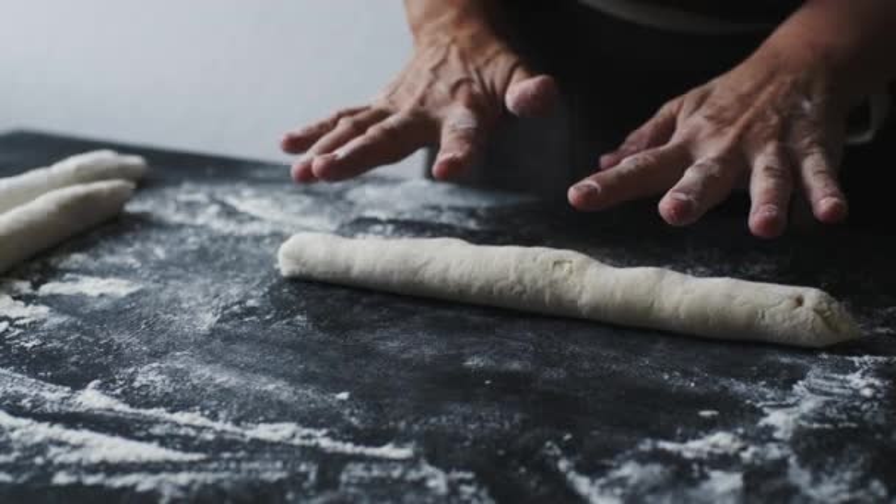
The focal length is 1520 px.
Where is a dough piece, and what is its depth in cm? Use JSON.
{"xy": [571, 286], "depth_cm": 78.5}
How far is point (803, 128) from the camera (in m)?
0.815
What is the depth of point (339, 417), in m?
0.701
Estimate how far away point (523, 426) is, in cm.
69.2
